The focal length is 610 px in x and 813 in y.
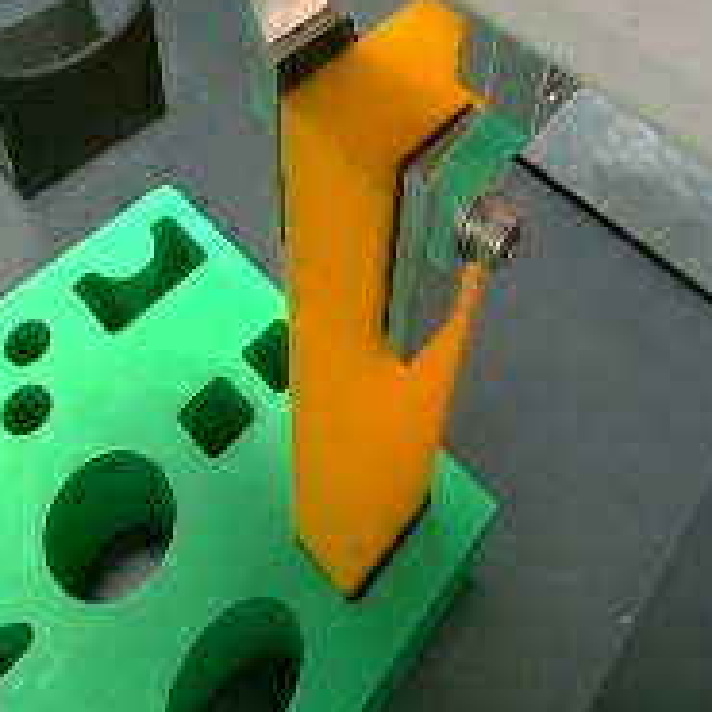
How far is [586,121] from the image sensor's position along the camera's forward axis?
44.0cm

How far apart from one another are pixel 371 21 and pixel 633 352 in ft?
0.996

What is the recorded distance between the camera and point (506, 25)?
76 mm

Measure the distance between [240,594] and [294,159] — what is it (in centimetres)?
14.5

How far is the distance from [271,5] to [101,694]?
0.182 m

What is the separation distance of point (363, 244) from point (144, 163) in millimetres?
360

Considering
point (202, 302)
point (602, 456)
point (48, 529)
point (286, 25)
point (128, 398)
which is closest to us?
point (286, 25)

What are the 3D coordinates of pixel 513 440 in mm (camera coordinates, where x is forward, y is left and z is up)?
(336, -86, -35)

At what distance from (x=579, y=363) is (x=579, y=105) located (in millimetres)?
159

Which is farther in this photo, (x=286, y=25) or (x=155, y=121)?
(x=155, y=121)

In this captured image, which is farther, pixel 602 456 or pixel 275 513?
pixel 602 456

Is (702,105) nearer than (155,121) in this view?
Yes

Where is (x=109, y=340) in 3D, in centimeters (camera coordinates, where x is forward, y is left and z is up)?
(28.6, 12.0, 0.6)

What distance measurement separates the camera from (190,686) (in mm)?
226

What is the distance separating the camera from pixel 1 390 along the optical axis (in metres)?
0.266

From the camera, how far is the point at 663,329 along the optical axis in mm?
388

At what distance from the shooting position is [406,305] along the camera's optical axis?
128 millimetres

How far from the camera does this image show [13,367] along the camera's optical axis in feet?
0.897

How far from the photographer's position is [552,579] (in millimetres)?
297

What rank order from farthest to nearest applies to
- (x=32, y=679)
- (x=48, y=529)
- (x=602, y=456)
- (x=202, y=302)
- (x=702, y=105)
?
(x=602, y=456)
(x=202, y=302)
(x=48, y=529)
(x=32, y=679)
(x=702, y=105)

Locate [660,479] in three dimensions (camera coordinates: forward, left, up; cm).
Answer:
(33.1, -16.3, -5.0)

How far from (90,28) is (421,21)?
0.435 metres

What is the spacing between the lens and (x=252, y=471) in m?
0.256
